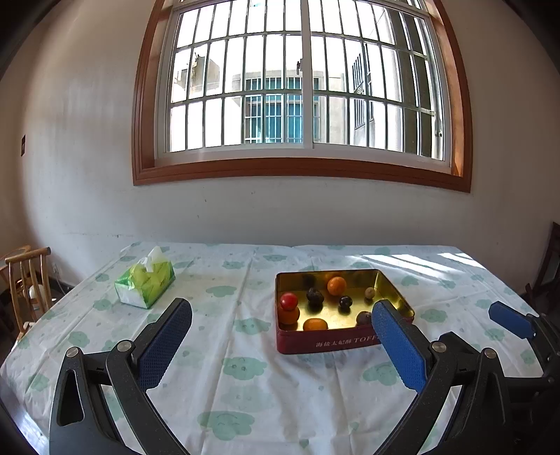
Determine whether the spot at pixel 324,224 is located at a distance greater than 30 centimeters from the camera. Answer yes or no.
Yes.

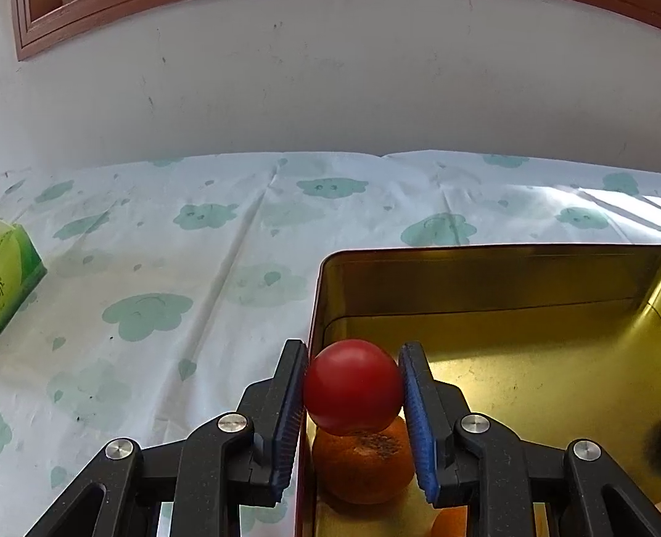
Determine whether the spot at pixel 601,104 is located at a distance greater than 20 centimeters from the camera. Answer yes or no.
Yes.

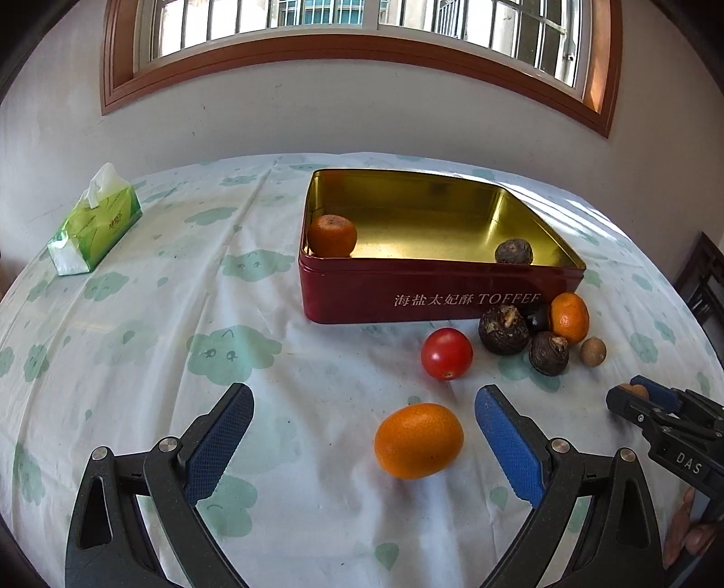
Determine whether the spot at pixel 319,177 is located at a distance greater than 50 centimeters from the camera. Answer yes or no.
No.

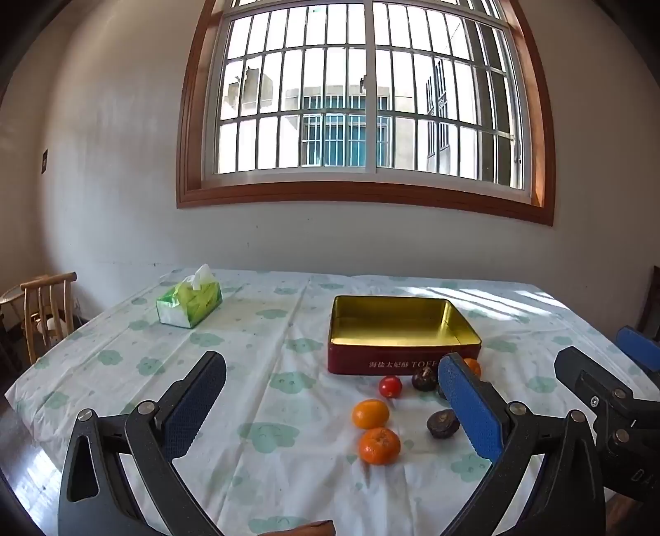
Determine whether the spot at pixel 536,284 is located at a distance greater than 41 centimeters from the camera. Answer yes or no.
Yes.

